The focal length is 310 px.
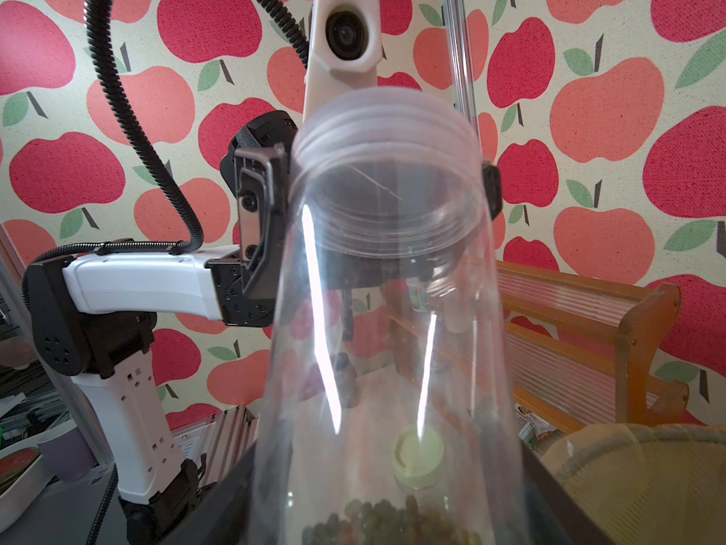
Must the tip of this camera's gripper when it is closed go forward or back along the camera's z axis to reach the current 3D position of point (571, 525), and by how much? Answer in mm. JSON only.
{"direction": "back", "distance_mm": 38}

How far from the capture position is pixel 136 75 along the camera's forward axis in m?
0.627

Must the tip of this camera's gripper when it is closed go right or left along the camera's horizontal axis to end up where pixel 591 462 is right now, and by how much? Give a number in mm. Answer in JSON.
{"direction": "right", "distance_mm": 149}

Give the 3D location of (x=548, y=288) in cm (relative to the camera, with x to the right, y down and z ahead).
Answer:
(24.4, 1.9, 38.3)

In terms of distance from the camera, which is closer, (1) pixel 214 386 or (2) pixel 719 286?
(2) pixel 719 286

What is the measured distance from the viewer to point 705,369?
0.406 metres

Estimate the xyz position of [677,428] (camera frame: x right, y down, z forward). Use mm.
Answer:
(220, 102, 200)

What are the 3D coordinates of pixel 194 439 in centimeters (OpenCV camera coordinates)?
(-39.6, 37.0, 76.6)

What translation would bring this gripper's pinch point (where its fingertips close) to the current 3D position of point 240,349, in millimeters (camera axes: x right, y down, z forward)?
(-316, 133, 708)

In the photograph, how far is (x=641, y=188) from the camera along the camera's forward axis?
0.432 meters

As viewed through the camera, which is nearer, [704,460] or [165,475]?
[704,460]

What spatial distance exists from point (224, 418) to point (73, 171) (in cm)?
60.6

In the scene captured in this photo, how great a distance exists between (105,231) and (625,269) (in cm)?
101.1

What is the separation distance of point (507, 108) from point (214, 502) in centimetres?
78.7

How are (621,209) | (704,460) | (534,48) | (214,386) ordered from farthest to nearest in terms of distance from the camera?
(214,386) > (534,48) > (621,209) > (704,460)

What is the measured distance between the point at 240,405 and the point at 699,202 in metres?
0.991

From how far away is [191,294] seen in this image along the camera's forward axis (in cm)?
27.3

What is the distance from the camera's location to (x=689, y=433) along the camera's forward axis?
197 mm

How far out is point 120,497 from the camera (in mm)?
434

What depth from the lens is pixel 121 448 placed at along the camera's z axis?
39.9cm

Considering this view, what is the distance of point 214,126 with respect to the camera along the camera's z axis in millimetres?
671

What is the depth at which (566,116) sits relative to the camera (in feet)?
1.714

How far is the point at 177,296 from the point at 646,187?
62.2 cm

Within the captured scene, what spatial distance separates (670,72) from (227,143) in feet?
2.524

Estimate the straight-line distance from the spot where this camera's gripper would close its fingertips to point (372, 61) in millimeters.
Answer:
151

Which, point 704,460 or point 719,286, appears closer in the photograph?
point 704,460

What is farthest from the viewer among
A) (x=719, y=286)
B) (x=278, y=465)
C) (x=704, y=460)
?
(x=719, y=286)
